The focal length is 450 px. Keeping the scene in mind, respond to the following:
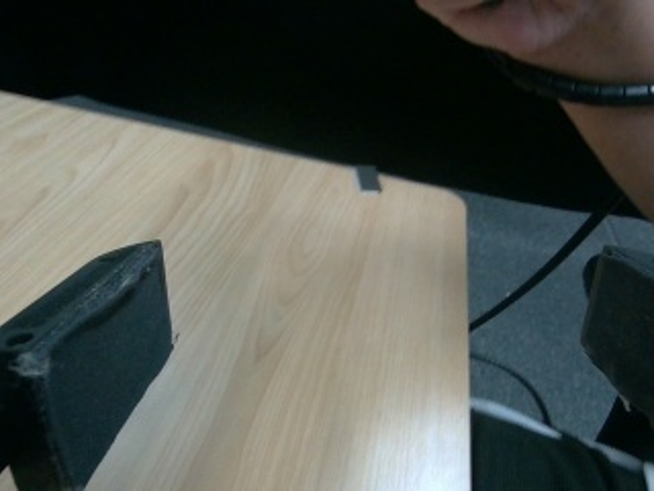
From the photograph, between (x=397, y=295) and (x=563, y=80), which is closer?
(x=563, y=80)

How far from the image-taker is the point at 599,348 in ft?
0.285

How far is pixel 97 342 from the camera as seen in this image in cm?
7.0

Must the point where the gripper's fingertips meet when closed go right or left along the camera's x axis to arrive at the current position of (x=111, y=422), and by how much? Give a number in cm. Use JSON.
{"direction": "left", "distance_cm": 4.8}

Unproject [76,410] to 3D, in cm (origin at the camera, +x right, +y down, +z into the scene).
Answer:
(-3.7, 2.4, 6.6)

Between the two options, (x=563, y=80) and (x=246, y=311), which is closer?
(x=563, y=80)

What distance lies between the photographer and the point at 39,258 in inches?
12.32

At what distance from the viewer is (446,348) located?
29.1cm

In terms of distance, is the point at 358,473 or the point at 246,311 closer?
the point at 358,473

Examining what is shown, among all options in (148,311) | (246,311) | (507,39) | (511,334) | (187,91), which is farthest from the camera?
(187,91)

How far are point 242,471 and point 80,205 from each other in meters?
0.258

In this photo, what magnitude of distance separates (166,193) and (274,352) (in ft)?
0.628

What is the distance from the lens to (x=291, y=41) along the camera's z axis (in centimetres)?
108.6

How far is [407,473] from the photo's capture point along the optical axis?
0.743 feet

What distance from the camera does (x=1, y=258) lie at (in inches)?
12.17

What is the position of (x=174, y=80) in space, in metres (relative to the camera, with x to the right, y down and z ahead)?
(-0.438, -0.474, 1.283)

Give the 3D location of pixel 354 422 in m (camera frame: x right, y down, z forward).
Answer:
(0.015, 0.098, 0.245)

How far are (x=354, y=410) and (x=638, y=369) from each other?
190 mm

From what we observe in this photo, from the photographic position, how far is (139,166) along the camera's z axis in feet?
1.363

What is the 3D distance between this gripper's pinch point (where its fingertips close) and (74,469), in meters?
0.073

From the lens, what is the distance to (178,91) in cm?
130.3

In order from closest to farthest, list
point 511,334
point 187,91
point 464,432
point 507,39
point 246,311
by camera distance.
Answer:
point 507,39, point 464,432, point 246,311, point 511,334, point 187,91

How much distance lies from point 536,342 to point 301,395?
3.130ft

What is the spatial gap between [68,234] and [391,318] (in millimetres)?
247

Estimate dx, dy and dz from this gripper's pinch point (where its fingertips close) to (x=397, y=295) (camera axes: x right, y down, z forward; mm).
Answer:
(40, 29, 210)

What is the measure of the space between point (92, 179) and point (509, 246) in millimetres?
1245

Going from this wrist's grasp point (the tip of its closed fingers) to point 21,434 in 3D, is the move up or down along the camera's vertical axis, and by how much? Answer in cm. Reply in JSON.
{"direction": "down", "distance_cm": 1.8}
